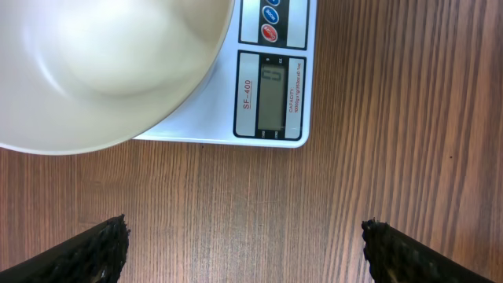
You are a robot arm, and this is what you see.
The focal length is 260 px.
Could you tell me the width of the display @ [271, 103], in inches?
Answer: 0.7 inches
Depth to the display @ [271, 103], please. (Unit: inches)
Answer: 8.0 inches
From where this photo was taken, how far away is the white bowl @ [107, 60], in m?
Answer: 0.178 metres
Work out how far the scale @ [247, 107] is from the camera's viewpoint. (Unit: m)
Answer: 0.201 metres
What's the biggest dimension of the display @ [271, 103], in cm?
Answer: 5.1 centimetres
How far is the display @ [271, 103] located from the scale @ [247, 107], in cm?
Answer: 2.0 centimetres
